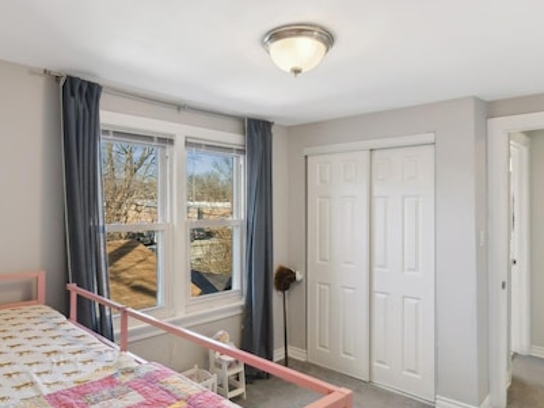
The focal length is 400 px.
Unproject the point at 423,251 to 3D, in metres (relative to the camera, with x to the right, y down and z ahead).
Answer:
(1.16, 0.37, 3.23)

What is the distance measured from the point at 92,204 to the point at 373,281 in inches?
92.9

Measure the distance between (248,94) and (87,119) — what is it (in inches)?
43.6

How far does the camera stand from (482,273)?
9.97 ft

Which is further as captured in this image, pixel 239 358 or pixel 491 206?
pixel 491 206

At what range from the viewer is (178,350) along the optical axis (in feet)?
9.68

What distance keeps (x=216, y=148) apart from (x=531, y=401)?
10.3 ft

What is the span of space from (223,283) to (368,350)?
137 cm

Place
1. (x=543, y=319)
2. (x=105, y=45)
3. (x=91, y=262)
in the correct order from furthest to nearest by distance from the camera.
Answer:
(x=543, y=319) → (x=91, y=262) → (x=105, y=45)

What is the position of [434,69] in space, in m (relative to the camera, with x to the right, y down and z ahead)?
(0.92, -0.77, 2.43)

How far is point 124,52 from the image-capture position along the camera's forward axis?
6.66 feet

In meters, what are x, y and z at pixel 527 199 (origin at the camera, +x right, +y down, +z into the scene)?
(2.44, -0.03, 4.16)

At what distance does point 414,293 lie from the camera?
3276mm

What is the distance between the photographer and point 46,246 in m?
2.26

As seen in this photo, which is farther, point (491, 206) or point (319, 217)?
point (319, 217)

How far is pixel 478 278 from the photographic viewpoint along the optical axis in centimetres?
297

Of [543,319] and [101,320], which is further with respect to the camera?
[543,319]

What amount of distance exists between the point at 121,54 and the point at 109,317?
1538 millimetres

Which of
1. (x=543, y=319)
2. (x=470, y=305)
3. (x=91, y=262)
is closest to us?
(x=91, y=262)

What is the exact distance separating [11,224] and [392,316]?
9.43 ft

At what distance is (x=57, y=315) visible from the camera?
1987 mm

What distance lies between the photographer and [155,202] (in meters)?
2.96

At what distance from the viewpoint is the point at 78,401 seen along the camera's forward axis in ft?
3.91
